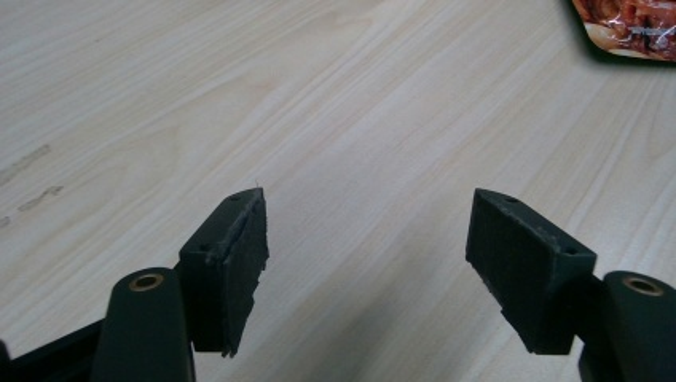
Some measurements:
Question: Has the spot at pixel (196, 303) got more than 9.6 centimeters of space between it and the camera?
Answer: no

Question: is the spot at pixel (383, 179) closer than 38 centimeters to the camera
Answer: yes

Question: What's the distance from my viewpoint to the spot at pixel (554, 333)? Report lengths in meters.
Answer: 0.072 meters

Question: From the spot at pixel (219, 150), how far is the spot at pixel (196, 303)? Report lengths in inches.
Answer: 4.5 inches

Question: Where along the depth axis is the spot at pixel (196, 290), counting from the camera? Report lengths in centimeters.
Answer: 6.7 centimeters

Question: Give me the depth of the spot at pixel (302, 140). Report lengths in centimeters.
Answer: 17.2 centimeters

